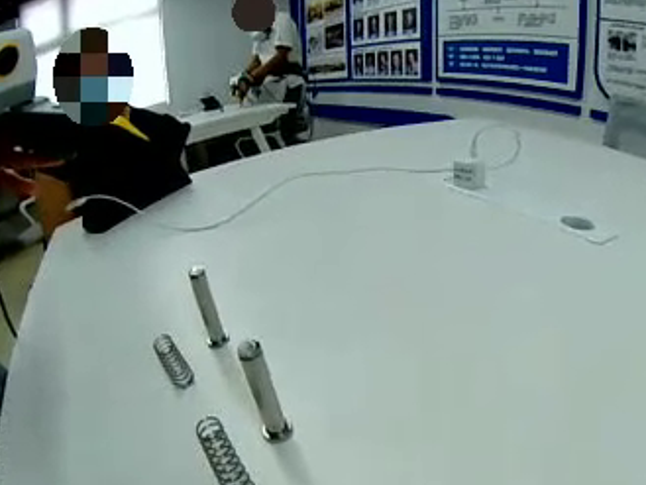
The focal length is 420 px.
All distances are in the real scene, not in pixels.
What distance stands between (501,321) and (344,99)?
4067 mm

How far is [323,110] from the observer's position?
448.7 centimetres

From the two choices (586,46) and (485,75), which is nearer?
(586,46)

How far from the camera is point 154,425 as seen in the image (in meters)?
0.221

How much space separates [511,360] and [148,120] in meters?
1.071

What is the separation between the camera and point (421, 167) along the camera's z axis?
65.6 cm

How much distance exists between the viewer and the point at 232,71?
4452 millimetres

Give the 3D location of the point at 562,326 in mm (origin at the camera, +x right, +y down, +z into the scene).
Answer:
(164, 54, 246)

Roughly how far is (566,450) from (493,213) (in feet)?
1.091

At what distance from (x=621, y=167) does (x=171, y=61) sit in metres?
4.548

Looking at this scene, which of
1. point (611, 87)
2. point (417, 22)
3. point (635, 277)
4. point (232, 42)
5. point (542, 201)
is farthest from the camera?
point (232, 42)

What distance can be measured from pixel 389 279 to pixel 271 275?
10.8cm

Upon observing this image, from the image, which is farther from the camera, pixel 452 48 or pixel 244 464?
pixel 452 48

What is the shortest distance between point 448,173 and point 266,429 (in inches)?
20.40

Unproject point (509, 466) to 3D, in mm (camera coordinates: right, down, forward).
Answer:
(85, 104, 158)

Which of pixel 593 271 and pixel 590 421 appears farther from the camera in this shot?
pixel 593 271

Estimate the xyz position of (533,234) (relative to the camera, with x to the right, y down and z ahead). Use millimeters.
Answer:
(214, -14, 389)

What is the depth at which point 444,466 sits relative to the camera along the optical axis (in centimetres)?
16.7

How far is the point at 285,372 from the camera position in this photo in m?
0.250

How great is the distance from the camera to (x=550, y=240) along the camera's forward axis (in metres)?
0.374

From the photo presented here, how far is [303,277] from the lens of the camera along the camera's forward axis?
0.360 metres

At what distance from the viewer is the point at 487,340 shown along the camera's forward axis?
248 millimetres

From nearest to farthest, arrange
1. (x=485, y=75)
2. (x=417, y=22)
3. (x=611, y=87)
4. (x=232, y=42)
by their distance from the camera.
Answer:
1. (x=611, y=87)
2. (x=485, y=75)
3. (x=417, y=22)
4. (x=232, y=42)
